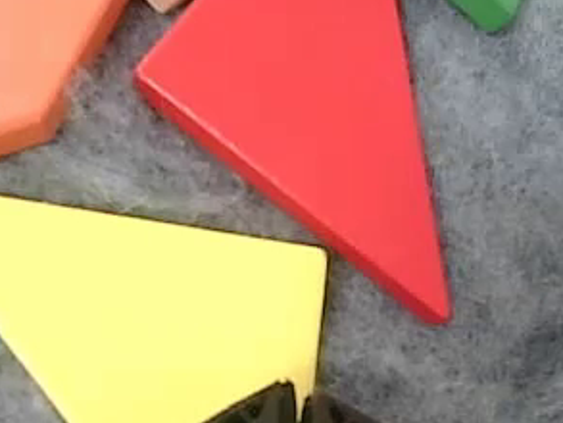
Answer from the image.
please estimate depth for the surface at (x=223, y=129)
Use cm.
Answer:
14.7 centimeters.
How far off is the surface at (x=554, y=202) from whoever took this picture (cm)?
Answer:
16.4 centimeters.
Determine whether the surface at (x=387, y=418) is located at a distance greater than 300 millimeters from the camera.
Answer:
No.
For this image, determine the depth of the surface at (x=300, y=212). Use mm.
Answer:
149 millimeters.
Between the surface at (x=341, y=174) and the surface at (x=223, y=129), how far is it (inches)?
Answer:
0.8 inches.
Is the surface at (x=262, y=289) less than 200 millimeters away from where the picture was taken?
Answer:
Yes.
